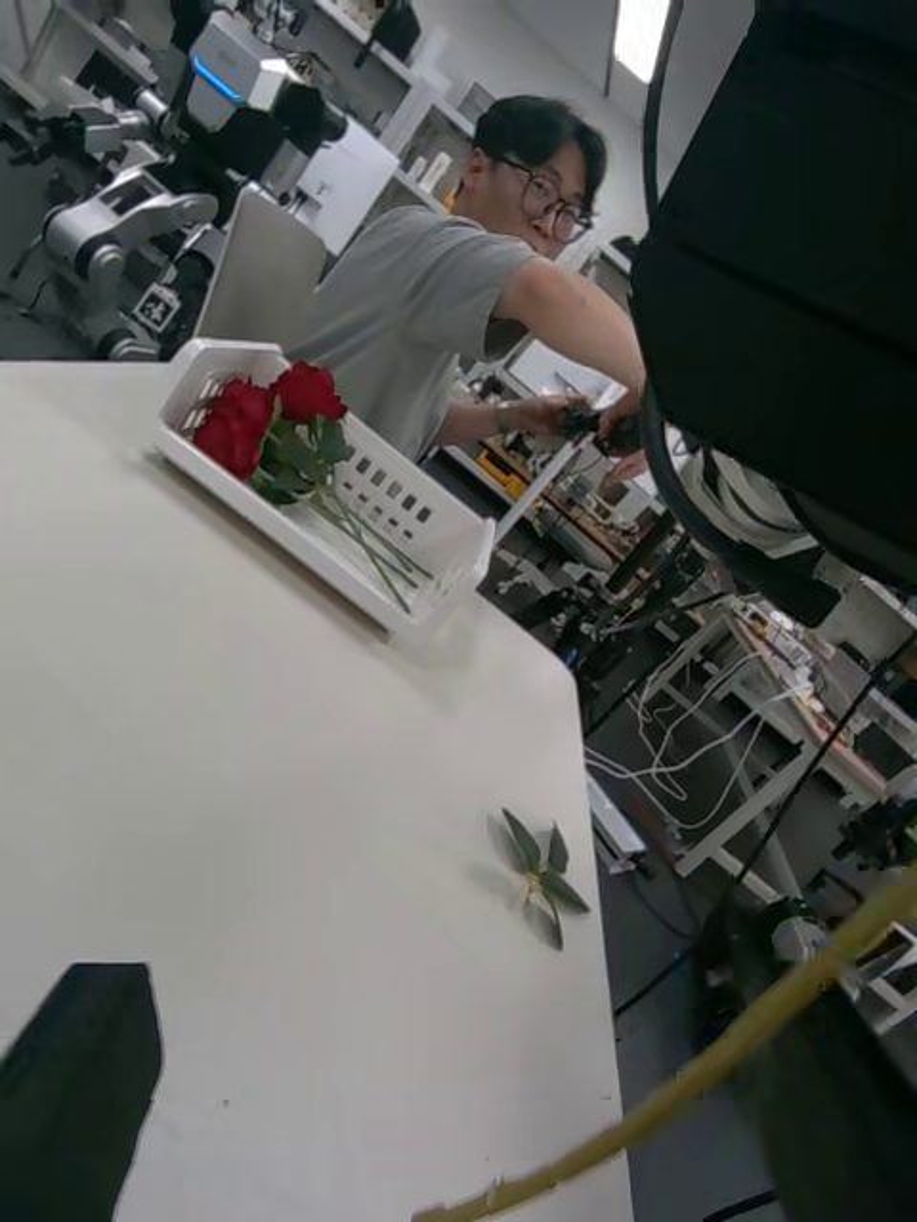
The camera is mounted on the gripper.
Question: Am I right that the red flower @ [304, 392] is wider than 2.7 cm? Reply YES or NO.
Answer: YES

